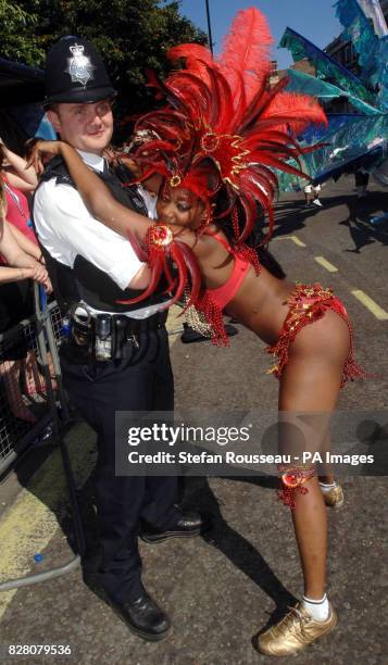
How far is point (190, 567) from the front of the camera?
2.51 metres

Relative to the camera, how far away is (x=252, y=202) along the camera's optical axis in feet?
6.16

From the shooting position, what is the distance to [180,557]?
2580mm

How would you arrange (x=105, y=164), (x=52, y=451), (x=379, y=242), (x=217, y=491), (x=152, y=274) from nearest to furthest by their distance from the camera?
(x=152, y=274), (x=105, y=164), (x=217, y=491), (x=52, y=451), (x=379, y=242)

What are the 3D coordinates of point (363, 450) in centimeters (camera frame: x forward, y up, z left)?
(321, -79, -113)

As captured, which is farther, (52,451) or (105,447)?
(52,451)

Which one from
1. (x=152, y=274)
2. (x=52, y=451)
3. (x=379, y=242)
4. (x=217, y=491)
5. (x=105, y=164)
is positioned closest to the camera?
(x=152, y=274)

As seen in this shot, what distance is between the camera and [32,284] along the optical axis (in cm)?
375

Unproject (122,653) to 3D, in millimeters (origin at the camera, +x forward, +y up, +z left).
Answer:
(2115, -1408, 315)

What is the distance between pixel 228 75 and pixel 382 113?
28.4 feet

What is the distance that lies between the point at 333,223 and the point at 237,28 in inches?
368

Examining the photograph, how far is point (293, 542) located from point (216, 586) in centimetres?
48

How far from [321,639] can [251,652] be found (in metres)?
0.31

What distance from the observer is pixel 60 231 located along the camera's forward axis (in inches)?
70.5

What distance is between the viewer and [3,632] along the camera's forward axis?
225 centimetres

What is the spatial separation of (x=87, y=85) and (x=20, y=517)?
2.46 metres

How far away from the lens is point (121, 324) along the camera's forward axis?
80.9 inches

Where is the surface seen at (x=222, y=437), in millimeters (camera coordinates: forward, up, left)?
(3604, -784, -211)

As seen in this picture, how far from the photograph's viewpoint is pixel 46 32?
20.7m

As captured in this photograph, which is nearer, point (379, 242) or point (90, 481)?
point (90, 481)

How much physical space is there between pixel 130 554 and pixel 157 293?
4.04ft

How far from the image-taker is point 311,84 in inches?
347

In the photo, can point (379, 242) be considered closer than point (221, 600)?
No
